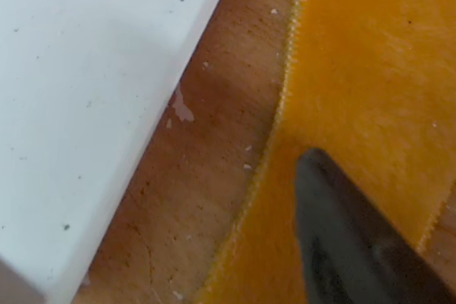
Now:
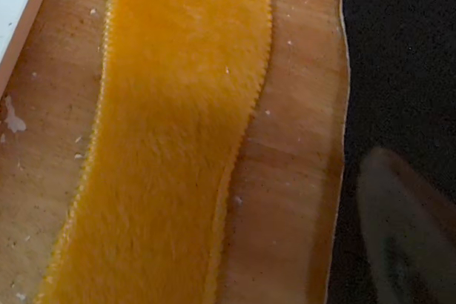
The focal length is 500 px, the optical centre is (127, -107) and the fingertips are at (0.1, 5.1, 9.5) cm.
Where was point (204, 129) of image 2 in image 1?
[399, 182]
